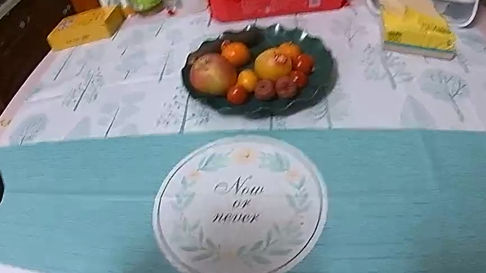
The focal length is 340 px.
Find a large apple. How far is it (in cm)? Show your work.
Pixel: (212, 73)
Edges: (197, 92), (225, 59)
Size in the image = sqrt((225 - 197)^2 + (92 - 59)^2) = 43 px
Physical size ≈ 6.4 cm
Distance = focal length * physical size / size in the image = 340 * 6.4 / 43 = 50.6 cm
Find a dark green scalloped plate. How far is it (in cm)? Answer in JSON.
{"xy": [323, 79], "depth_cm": 47.9}
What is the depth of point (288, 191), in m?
0.399
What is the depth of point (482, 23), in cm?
56.1
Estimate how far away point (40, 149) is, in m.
0.537
